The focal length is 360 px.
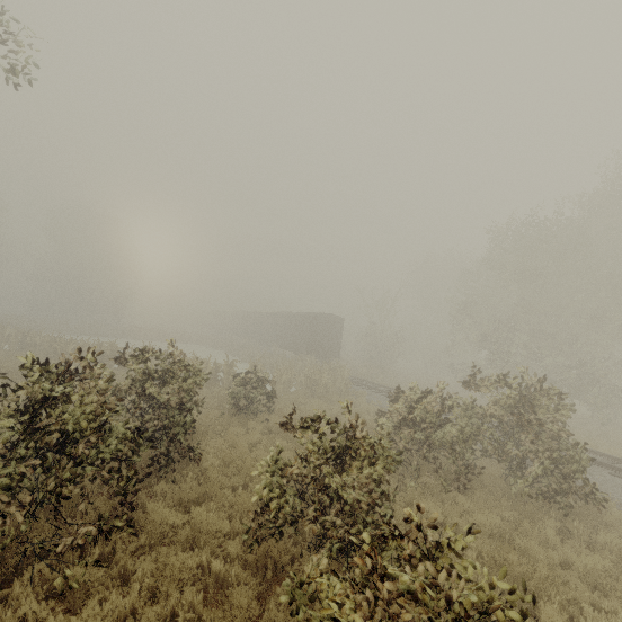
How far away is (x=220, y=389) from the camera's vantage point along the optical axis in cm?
1672

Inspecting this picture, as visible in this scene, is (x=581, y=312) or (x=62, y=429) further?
(x=581, y=312)

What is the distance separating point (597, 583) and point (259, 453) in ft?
24.4

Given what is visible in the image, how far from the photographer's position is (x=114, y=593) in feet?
15.3

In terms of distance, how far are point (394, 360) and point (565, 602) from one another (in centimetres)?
3074

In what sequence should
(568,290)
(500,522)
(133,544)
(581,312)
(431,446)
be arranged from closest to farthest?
(133,544) < (500,522) < (431,446) < (581,312) < (568,290)

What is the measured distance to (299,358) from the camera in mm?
28942

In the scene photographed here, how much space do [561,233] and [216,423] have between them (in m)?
26.1

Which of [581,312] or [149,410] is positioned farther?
[581,312]

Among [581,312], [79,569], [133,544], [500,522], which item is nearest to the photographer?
[79,569]

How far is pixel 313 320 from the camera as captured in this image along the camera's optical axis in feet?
103

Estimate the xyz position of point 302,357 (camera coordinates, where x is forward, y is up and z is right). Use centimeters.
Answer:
(2899, -381, -75)

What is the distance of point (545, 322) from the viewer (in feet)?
81.8

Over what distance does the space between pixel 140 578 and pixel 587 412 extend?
1363 inches

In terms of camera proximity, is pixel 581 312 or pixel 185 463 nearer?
pixel 185 463

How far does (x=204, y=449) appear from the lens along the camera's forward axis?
31.4 ft

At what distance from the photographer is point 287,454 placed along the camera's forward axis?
32.5 ft

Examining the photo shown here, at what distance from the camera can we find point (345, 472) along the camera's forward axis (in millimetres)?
5847

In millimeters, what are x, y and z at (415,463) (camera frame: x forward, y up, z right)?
(9618, -4029, 2712)

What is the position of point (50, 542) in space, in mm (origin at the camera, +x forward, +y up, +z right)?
(5315, -3534, -3980)
